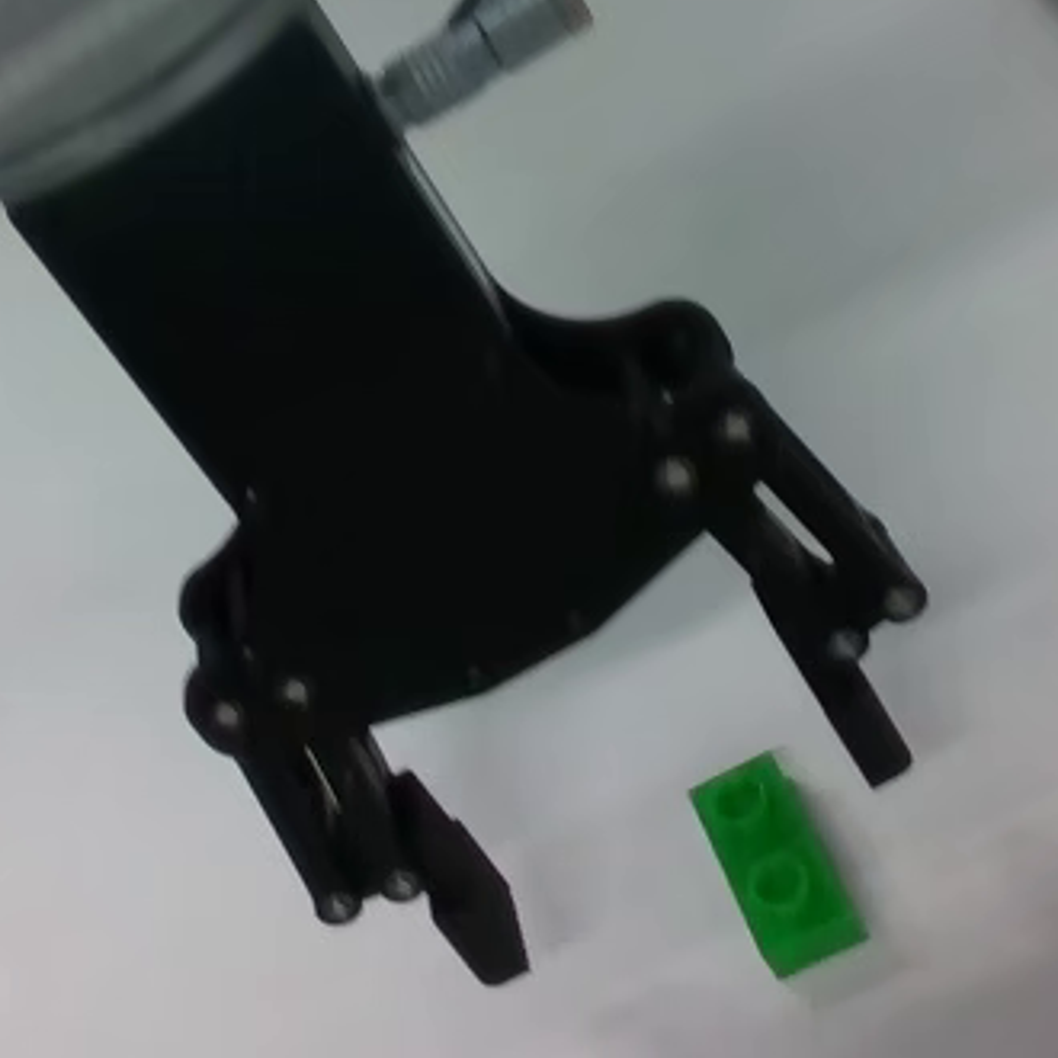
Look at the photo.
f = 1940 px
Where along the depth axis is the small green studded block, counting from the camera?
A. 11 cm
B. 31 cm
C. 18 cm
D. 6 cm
B. 31 cm
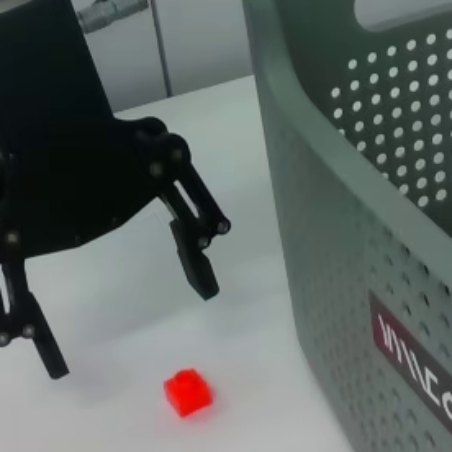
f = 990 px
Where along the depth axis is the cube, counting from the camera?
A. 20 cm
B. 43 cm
B. 43 cm
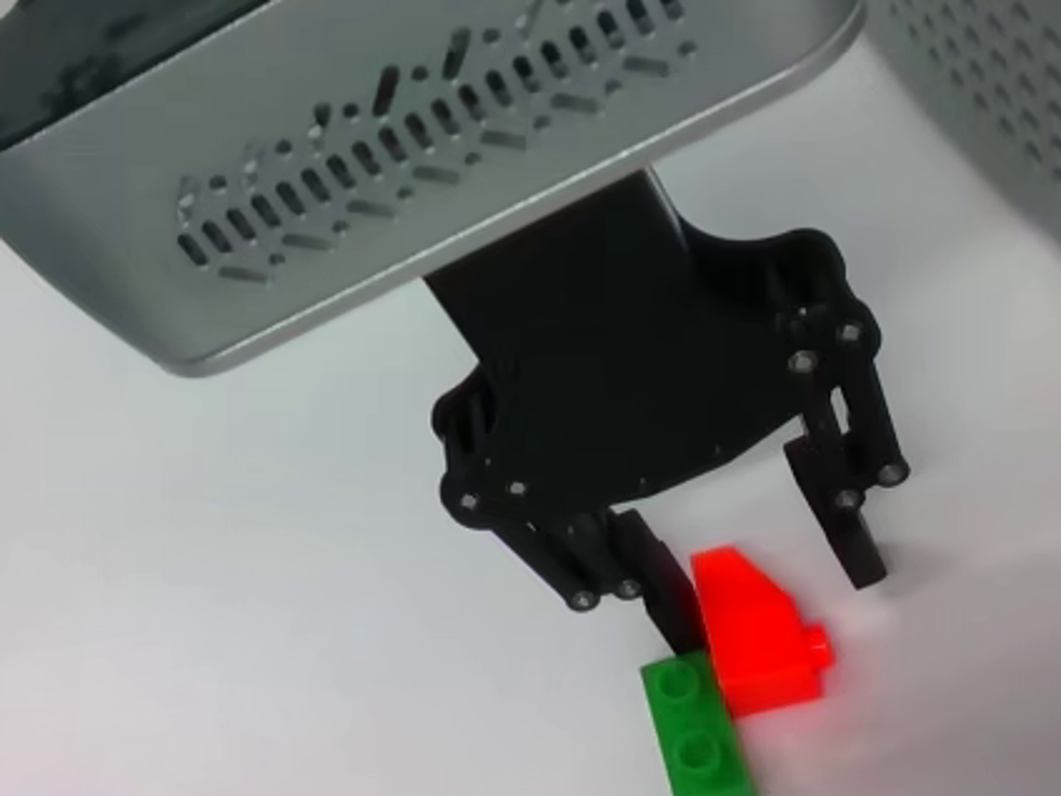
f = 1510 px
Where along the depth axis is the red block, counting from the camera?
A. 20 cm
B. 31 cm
B. 31 cm
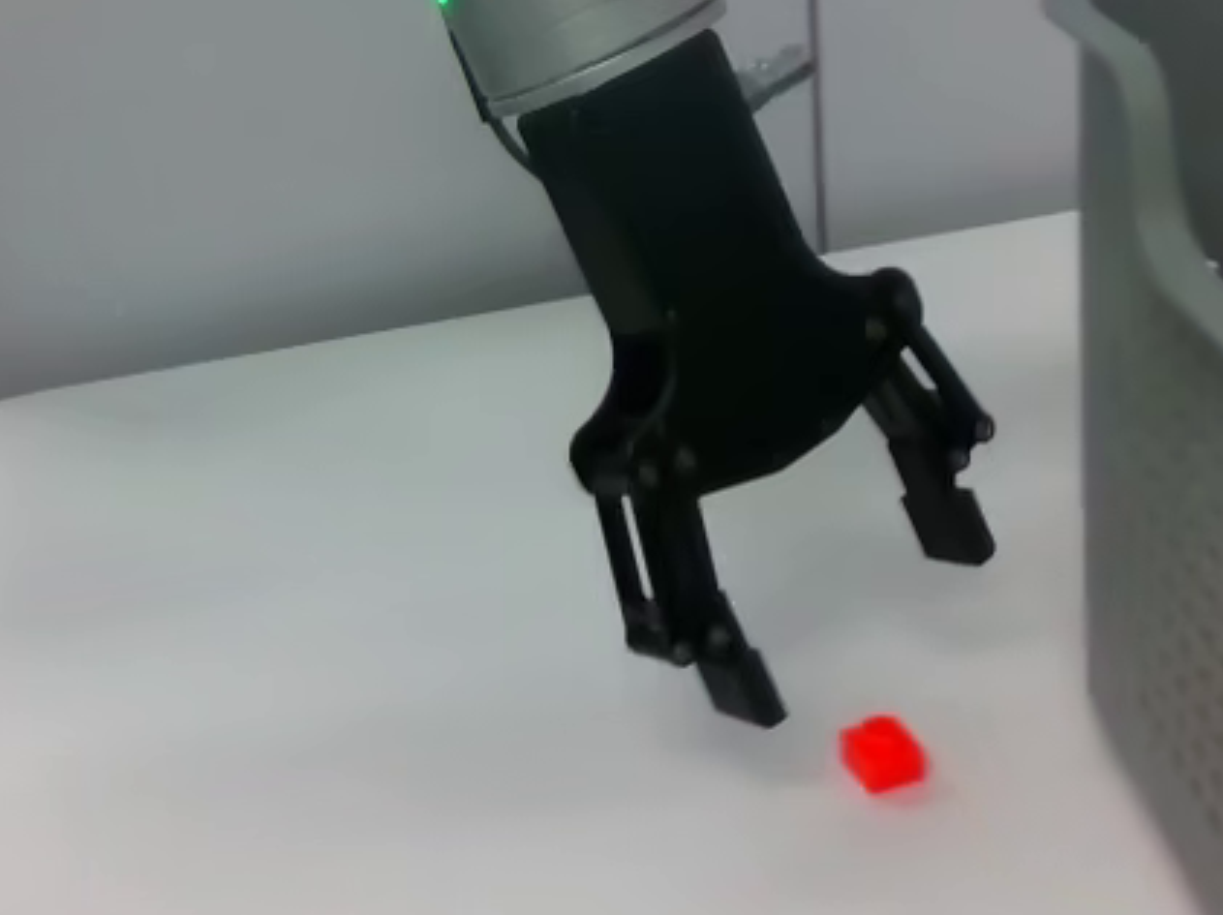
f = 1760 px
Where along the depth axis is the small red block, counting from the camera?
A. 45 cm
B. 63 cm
A. 45 cm
